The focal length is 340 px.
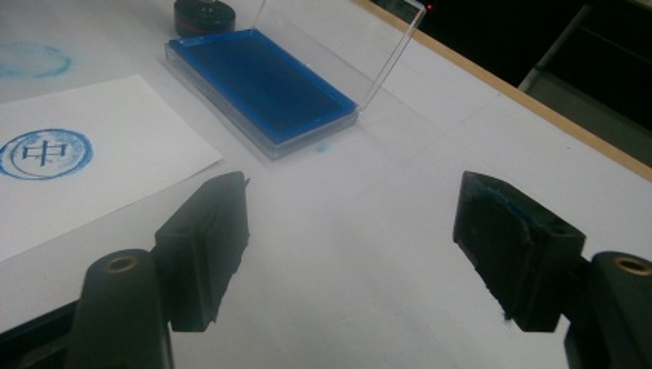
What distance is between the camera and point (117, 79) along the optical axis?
9.29 inches

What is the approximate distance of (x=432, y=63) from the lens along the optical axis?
1.313 ft

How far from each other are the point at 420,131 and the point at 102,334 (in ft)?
0.910

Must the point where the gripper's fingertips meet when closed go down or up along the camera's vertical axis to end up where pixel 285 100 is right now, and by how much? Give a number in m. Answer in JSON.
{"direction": "up", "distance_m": 0.068}

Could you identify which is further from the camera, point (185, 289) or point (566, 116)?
point (566, 116)

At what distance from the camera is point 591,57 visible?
51.96 inches

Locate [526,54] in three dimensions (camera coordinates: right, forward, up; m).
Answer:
(0.886, 1.460, 0.571)

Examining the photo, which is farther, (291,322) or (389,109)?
(389,109)

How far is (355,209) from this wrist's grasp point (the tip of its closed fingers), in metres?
0.099

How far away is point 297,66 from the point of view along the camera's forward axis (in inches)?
11.01

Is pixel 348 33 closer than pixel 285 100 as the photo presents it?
No

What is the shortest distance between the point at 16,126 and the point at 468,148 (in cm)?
31.7

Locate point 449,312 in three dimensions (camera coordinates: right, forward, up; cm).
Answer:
(6.6, 17.7, -6.9)

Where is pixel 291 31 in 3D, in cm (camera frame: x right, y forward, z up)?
(-3.0, 29.8, 13.7)

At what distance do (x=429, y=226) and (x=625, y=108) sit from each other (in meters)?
1.622

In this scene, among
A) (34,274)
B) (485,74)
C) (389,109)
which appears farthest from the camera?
(485,74)

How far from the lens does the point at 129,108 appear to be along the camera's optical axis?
0.719 ft

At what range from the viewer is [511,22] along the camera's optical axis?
1.470 meters

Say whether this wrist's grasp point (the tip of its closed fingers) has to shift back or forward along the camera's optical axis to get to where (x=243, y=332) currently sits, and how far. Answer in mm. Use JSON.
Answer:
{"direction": "forward", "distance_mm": 32}

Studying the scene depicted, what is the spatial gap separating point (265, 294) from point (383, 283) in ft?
0.207

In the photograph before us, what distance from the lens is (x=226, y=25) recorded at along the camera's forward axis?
293mm

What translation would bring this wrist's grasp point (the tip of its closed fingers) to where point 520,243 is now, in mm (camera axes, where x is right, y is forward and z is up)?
(33, -41, -6)

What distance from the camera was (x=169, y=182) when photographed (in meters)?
0.188

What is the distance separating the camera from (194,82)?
249 mm

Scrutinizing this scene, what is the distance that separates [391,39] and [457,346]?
20.7 centimetres

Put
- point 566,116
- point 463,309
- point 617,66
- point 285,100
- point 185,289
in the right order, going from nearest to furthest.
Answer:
point 185,289 → point 463,309 → point 285,100 → point 617,66 → point 566,116

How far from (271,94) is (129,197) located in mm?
119
